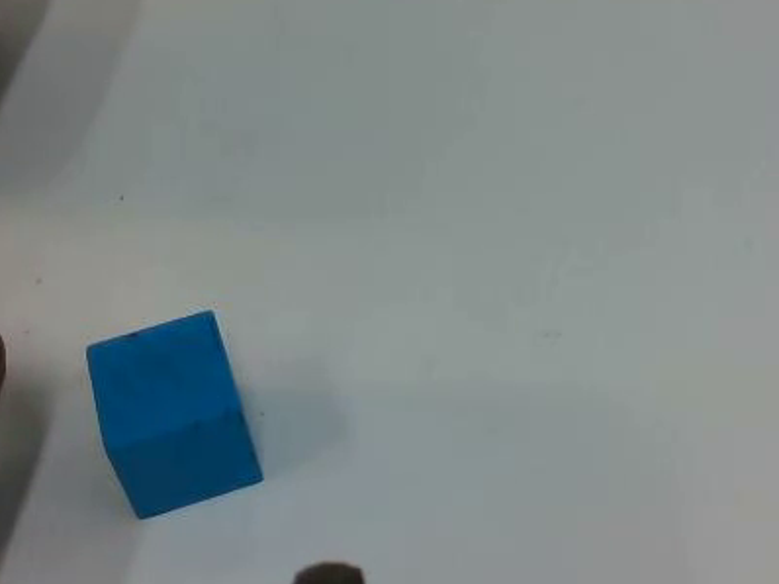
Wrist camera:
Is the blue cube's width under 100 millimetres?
Yes
